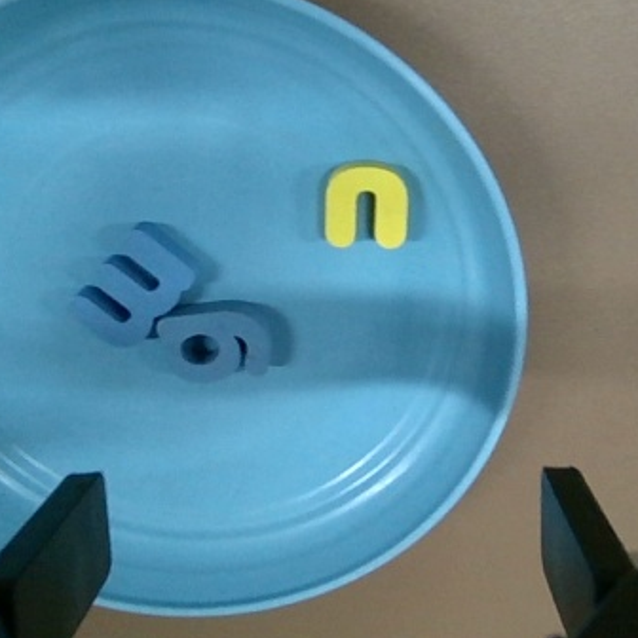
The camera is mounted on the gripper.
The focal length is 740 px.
Input: My camera shows the blue plate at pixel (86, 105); should I move up or down in this frame to point straight at it?
Output: Should be up.
Input: State the lateral offset of the blue plate with respect to the gripper tips.
Output: 3 inches to the left or so.
Input: Robot, how far forward along the approach axis is the blue plate from your fingertips?
Output: Around 2 inches to go.
